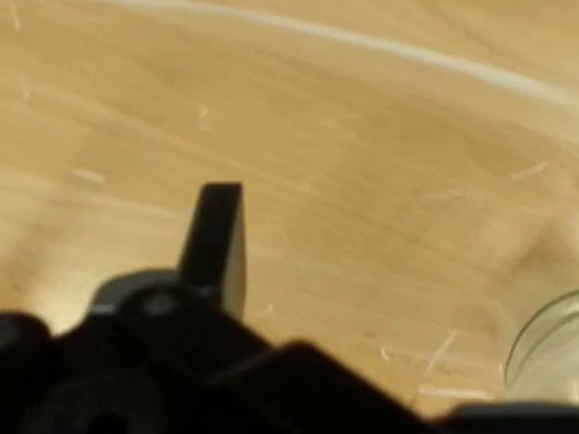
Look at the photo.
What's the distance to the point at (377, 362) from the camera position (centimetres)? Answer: approximately 40.6 centimetres
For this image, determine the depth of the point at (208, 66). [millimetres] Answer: approximately 386 millimetres
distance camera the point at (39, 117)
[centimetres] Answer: approximately 39.8 centimetres
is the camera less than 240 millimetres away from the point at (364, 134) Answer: no
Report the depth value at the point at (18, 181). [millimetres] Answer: approximately 405 millimetres
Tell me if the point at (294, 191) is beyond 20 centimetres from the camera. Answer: yes
